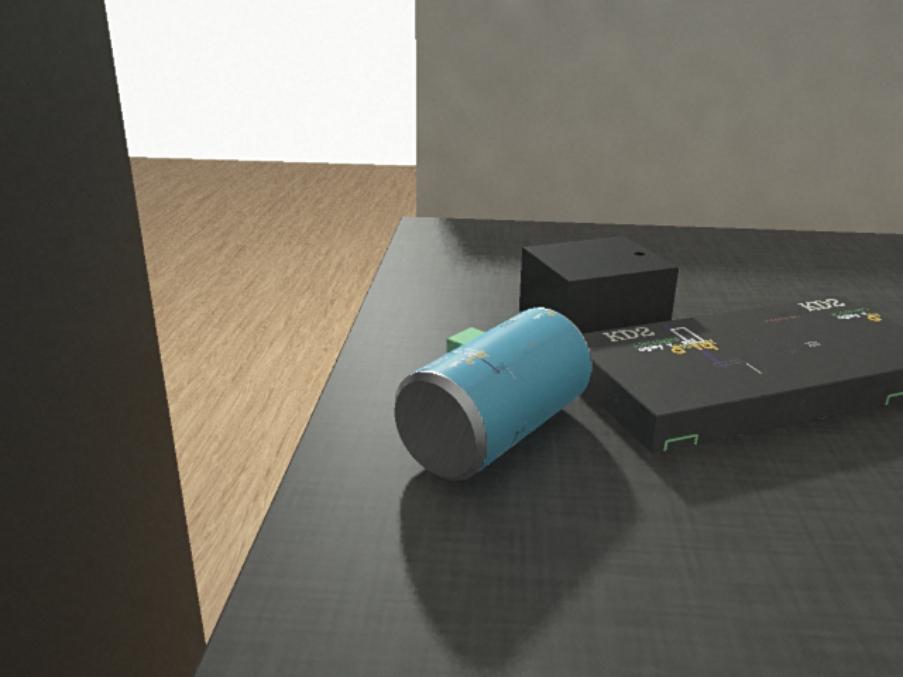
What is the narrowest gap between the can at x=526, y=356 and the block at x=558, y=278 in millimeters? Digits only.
70
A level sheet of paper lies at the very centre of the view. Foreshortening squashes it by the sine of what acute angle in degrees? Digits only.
25
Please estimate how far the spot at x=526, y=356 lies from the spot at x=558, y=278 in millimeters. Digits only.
152
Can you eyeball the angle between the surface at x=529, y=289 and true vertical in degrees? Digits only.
0
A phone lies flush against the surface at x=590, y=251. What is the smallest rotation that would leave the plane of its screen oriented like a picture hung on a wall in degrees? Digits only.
90
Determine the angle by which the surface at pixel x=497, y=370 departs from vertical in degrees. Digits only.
60
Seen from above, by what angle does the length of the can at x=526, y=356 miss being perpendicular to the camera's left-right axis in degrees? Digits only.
38
